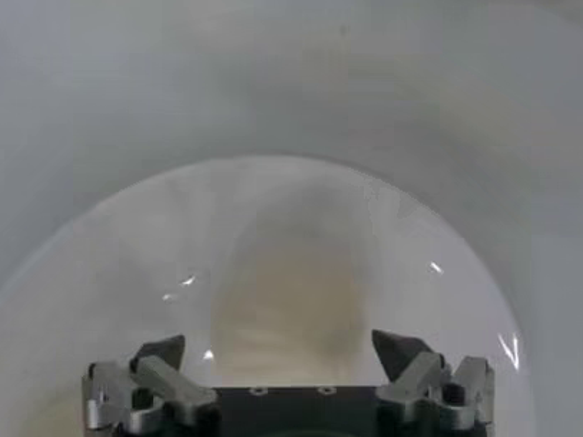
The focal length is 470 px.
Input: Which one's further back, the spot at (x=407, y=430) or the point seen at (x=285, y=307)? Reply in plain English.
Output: The point seen at (x=285, y=307), I'd say.
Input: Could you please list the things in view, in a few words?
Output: A glossy white dish, a pale surface, a blurry yellowish patch and a dark gripper.
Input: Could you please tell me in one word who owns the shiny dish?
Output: Unknown
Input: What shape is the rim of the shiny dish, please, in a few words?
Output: Curved, like part of a circle.
